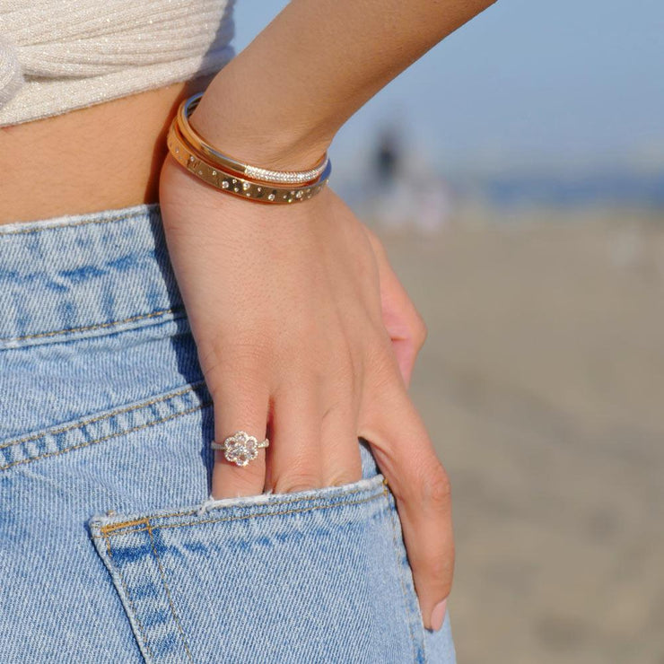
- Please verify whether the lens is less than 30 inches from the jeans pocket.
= yes
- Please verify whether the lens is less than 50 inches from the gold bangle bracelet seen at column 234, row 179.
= yes
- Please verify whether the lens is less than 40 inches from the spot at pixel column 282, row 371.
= yes
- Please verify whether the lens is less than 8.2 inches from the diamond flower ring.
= no
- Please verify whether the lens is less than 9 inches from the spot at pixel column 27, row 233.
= no
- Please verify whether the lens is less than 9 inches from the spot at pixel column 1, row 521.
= no
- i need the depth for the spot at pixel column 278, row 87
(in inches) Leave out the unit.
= 19.7
